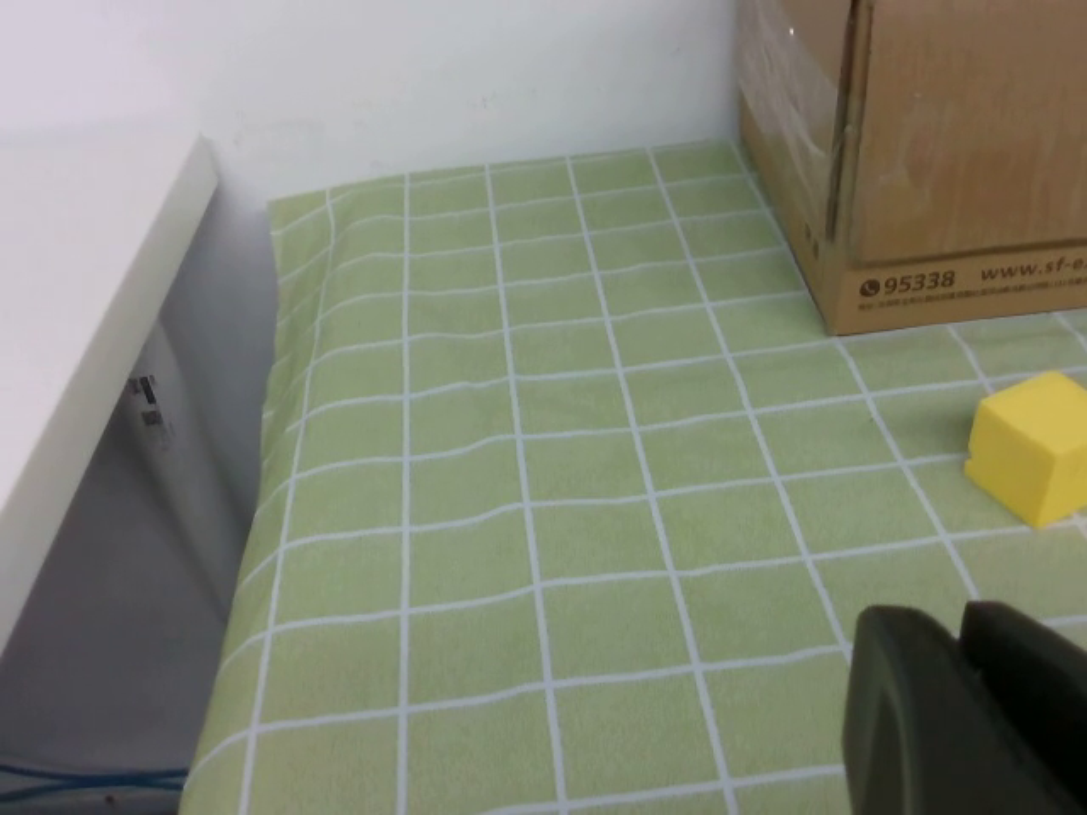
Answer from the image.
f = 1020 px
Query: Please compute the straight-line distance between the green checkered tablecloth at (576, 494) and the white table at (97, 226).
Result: 31.0 cm.
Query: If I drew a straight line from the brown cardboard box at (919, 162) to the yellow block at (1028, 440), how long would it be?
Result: 11.9 cm.
